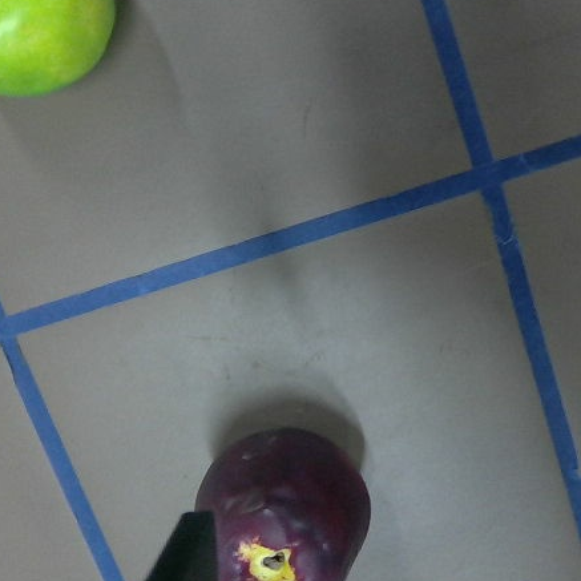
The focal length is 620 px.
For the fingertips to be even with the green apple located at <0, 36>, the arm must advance 2.7 in.
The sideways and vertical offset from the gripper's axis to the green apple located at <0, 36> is 5.3 in left and 5.6 in up.
